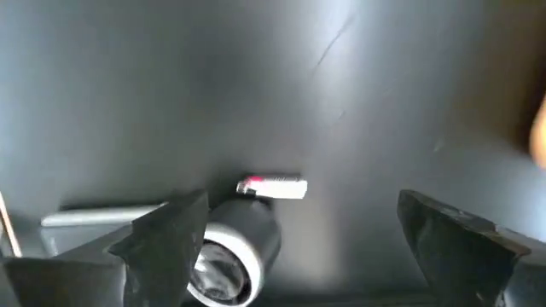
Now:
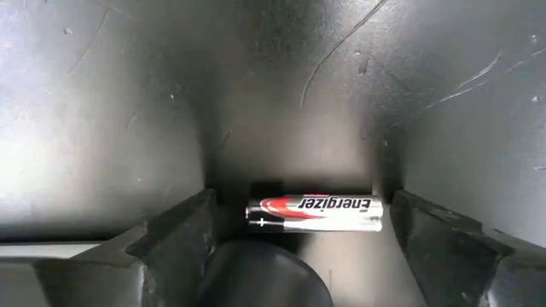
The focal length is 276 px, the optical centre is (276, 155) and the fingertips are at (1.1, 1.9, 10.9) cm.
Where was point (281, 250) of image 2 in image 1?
[257, 203]
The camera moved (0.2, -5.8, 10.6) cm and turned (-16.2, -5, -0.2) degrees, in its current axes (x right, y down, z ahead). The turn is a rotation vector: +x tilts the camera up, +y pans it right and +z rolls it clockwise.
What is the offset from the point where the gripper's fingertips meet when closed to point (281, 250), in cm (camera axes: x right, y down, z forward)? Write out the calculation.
Match in image 1: (257, 203)
Lens distortion: small
Corrected for the turn = (257, 203) rotated by (16.2, 5, 0.2) degrees = (281, 124)
Disparity in y = 124 - 250 = -126 px
Pixels from centre = 124 - 155 = -31 px
Depth = (focal length * move down - pixels from centre * move ahead) / disparity = (276 * (-5.8) - (-31) * 10.6) / (-126) = (-1600.8 - (-328.6)) / (-126) = -1272.2 / (-126) = 10.1 cm
Right of the camera = (x - centre x) * depth / focal length = (281 - 276) * 10.1 / 276 = 0.2 cm
Down from the camera = (y - centre y) * depth / focal length = (250 - 155) * 10.1 / 276 = 3.5 cm
From the fingertips = (right, down, depth) - fingertips = (0.2, 3.5, 10.1) - (1.1, 1.9, 10.9) = (-0.9, 1.6, -0.8) cm
Would the fingertips close on that exact spot? maybe
